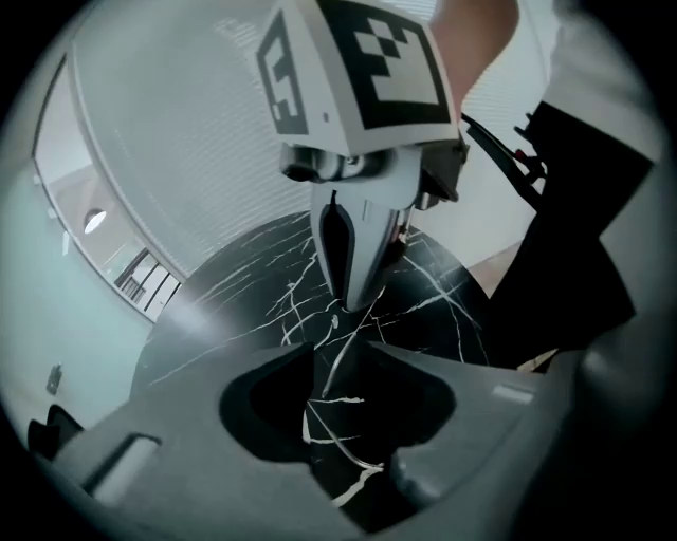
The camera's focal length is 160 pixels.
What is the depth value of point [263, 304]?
9.3 in
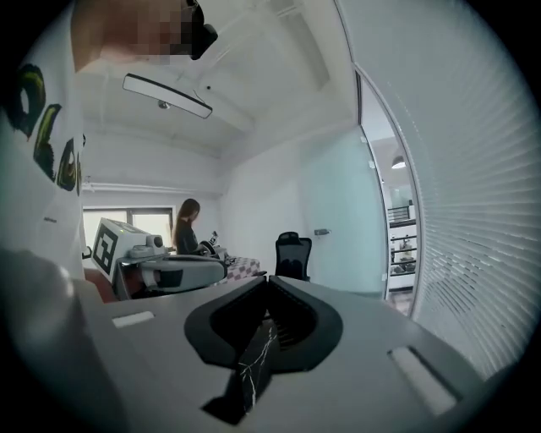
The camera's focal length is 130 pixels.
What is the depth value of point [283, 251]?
66.9 in
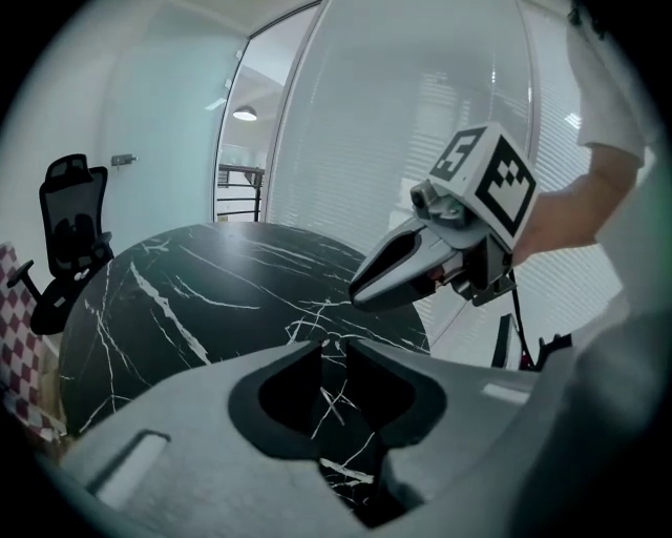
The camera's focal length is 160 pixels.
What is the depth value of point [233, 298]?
10.2 in
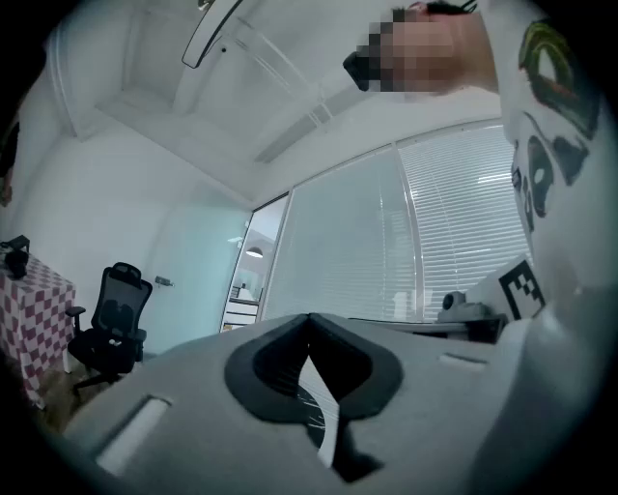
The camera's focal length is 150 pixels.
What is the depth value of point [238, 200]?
82.8 in
